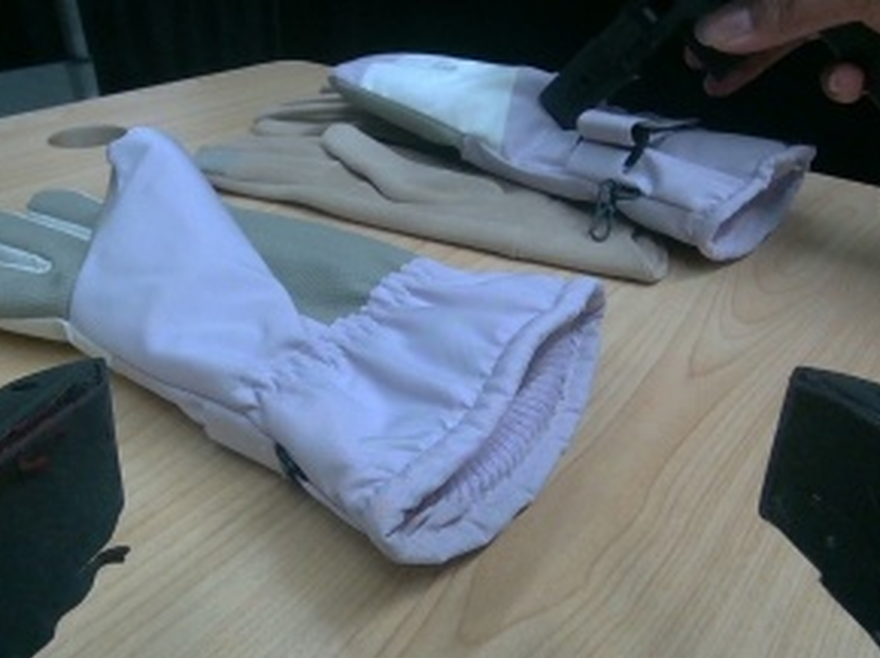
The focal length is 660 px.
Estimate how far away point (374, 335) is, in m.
0.18
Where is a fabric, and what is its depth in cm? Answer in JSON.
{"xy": [699, 183], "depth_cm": 26.0}
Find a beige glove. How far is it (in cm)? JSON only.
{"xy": [311, 162], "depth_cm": 34.6}
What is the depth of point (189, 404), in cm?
17.3
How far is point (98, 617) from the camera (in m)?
0.14
